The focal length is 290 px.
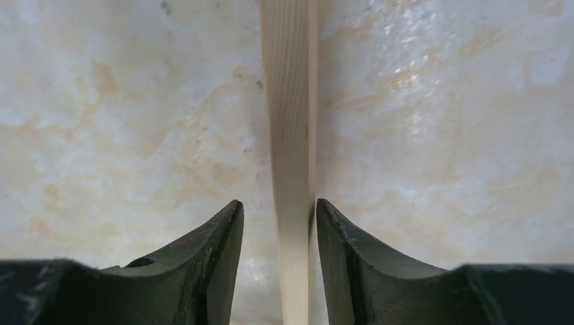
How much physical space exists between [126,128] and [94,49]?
4.6 cm

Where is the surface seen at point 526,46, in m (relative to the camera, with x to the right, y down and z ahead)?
(0.105, -0.052, 0.127)

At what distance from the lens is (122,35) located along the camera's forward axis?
147 mm

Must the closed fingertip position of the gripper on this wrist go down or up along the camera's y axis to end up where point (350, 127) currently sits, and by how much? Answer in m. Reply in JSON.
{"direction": "up", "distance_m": 0.040}

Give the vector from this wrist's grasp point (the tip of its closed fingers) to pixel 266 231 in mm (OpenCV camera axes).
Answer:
(-11, 27, 58)

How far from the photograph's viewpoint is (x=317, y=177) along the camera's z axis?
0.581 feet

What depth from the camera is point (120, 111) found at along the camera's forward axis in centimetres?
17.1

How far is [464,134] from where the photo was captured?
0.15 m

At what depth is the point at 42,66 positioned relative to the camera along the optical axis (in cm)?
16.2

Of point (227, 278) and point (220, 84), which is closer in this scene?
point (227, 278)

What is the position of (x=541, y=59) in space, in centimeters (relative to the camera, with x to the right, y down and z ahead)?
(11.3, -4.7, 12.9)

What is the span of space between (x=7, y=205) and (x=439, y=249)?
1.071 ft

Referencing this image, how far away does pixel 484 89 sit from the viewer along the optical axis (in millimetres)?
138

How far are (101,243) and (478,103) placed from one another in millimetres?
282

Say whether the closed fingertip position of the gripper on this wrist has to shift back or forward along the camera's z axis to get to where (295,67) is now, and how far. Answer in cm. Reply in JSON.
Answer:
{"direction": "back", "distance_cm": 2.9}

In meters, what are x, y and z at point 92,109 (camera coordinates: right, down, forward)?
(-0.116, -0.033, 0.173)

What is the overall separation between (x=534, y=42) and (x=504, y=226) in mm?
108

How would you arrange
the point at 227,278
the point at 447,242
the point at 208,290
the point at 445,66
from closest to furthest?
the point at 208,290, the point at 227,278, the point at 445,66, the point at 447,242

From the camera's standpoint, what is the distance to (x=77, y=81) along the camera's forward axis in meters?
0.17

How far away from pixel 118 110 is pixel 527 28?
20.9 centimetres

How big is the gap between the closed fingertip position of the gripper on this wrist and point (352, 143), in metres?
0.05

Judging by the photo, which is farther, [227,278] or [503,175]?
[503,175]

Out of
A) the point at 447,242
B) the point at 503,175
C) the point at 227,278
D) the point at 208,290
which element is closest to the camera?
the point at 208,290

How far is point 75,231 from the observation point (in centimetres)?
23.6

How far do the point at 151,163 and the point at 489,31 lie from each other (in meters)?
0.20

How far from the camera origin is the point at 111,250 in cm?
24.2

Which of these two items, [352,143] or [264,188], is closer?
[352,143]
